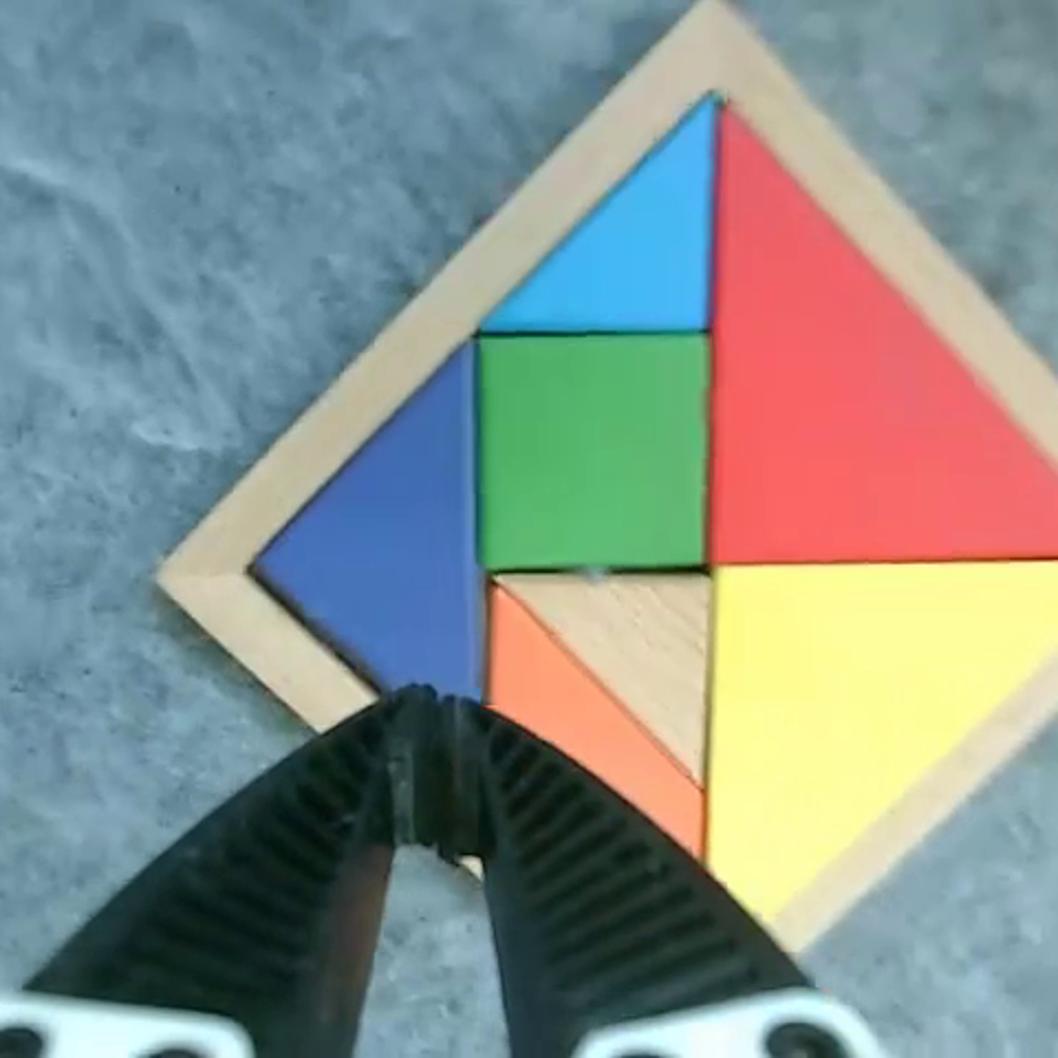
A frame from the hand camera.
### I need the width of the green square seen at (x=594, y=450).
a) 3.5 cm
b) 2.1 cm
a

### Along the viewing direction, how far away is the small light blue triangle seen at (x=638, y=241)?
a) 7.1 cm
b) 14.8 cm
b

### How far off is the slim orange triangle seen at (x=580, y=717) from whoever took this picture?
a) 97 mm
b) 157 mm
b

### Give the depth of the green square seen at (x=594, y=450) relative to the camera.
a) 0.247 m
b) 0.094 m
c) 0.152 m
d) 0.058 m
c

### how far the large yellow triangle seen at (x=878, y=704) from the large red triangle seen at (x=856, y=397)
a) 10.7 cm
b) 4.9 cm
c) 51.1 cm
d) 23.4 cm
b

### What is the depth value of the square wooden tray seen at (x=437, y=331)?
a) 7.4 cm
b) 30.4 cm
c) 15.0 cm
c

